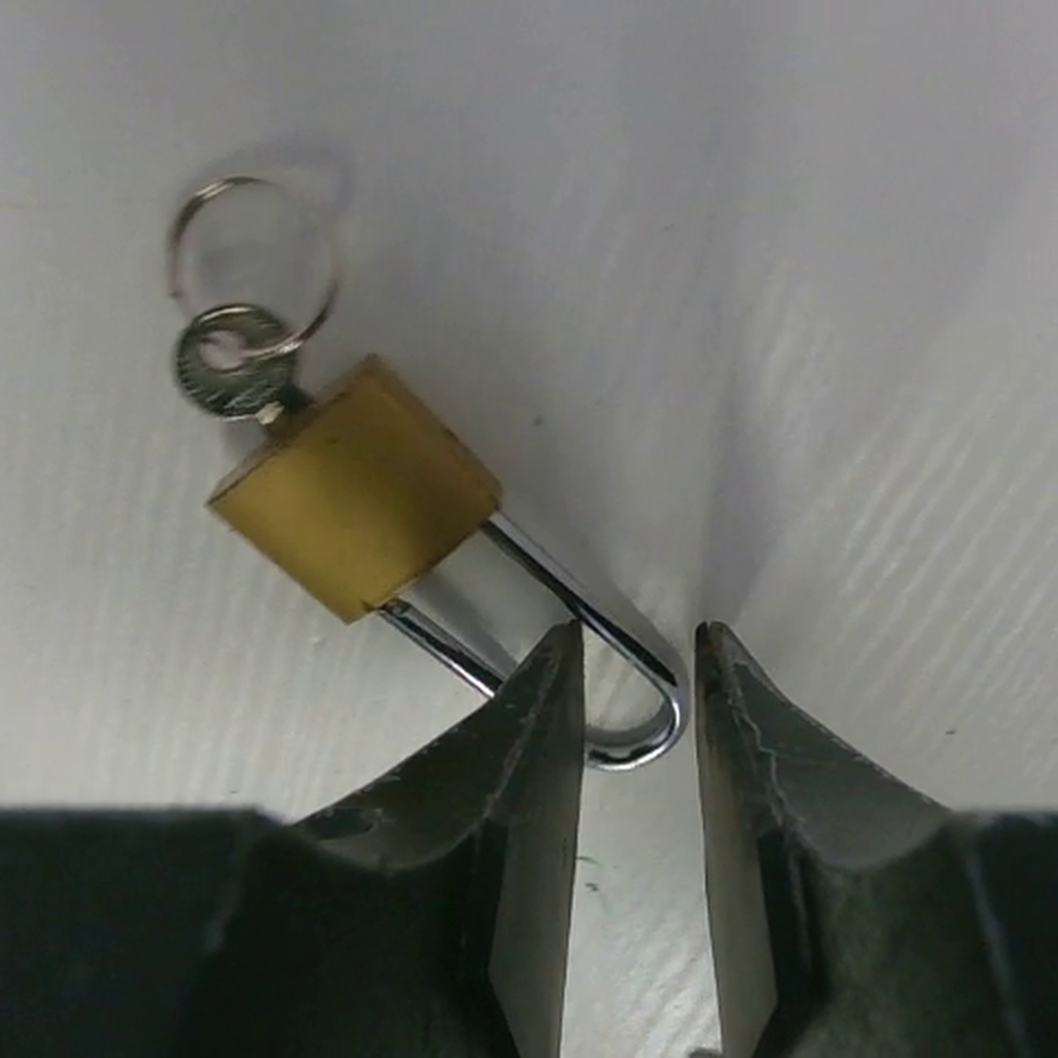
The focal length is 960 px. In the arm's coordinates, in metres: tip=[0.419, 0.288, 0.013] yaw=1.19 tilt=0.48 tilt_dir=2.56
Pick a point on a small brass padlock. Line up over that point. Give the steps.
Small brass padlock: pixel (362, 494)
Going straight down, the gripper lands at: (635, 629)
Gap right in the image: about -0.037 m
Gap up in the image: about 0.030 m
Image right, in the arm's axes = (cos(yaw), sin(yaw)) = (cos(1.19), sin(1.19)) = (0.372, 0.928)
Image up, in the arm's axes = (-sin(yaw), cos(yaw)) = (-0.928, 0.372)
Move = gap right * image right + gap up * image up = -0.037 * (0.372, 0.928) + 0.030 * (-0.928, 0.372) = (-0.042, -0.023) m
Target = tip + move = (0.419, 0.288) + (-0.042, -0.023) = (0.377, 0.265) m
Distance to move = sqrt((-0.042)^2 + (-0.023)^2) = 0.048 m
Lined up to begin with (within 0.02 m)? 0.048 >= 0.02, so no
